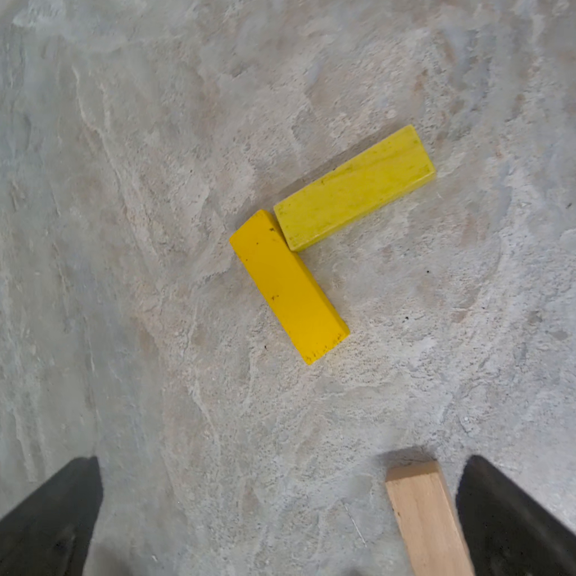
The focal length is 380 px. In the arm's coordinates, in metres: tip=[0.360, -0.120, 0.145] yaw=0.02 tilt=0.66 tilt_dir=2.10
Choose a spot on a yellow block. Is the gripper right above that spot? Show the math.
Yellow block: at (314, 326)
Spot straight below the gripper: (359, 369)
Error right in the picture ≈ -0.024 m
Error up in the picture ≈ 0.023 m
Picture right, in the arm's axes = (cos(yaw), sin(yaw)) = (cos(0.02), sin(0.02)) = (1.000, 0.020)
Picture up, in the arm's axes = (-sin(yaw), cos(yaw)) = (-0.020, 1.000)
Move = error right × picture right + error up × picture up = -0.024 × (1.000, 0.020) + 0.023 × (-0.020, 1.000) = (-0.024, 0.023) m
Goal = tip + move = (0.360, -0.120) + (-0.024, 0.023) = (0.336, -0.097) m
Distance to move = √((-0.024)² + 0.023²) = 0.033 m
Lined up (within 0.02 m)? 0.033 ≥ 0.02, so no
